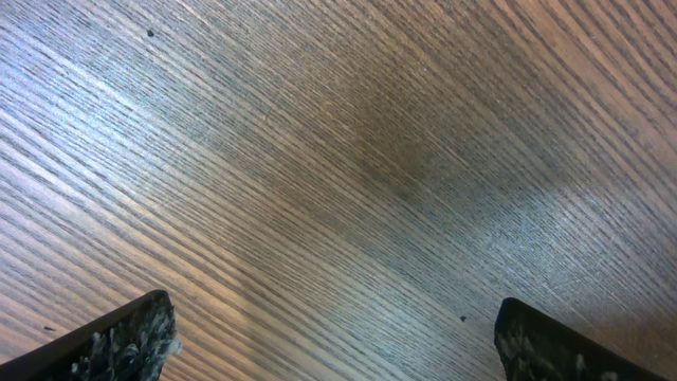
Prompt: please estimate depth for pixel (108, 240)
Round it.
Response: 5 in

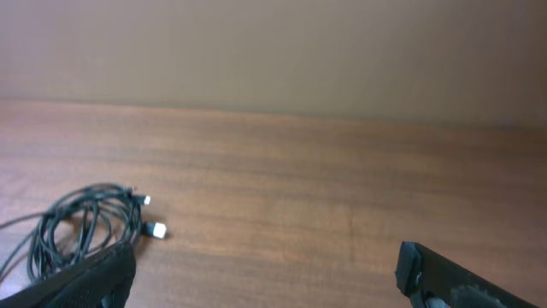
Prompt: please estimate depth for pixel (170, 14)
Round it.
Response: 21 in

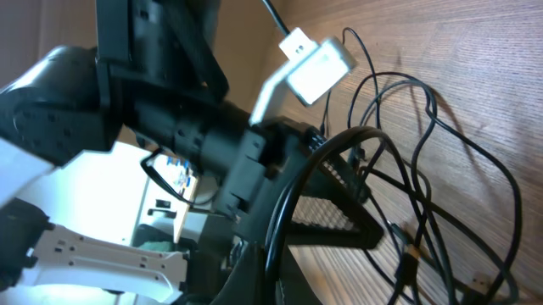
Prompt: please estimate depth for pixel (529, 273)
Round it.
Response: 7 in

